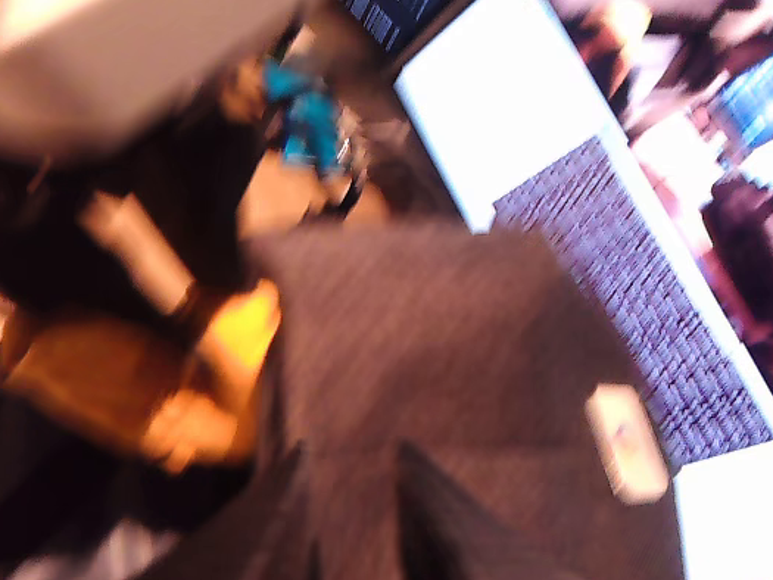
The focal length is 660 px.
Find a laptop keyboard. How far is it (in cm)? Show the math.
Pixel: (701, 405)
Opposite edges: (541, 173), (723, 452)
Apparent size = sqrt((723 - 541)^2 + (452 - 173)^2) = 333 px
Real size ≈ 26.5 cm
Depth = focal length * real size / apparent size = 660 * 26.5 / 333 = 52.5 cm
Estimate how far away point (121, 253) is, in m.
0.167
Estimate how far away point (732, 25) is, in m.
0.470
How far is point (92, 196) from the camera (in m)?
0.160
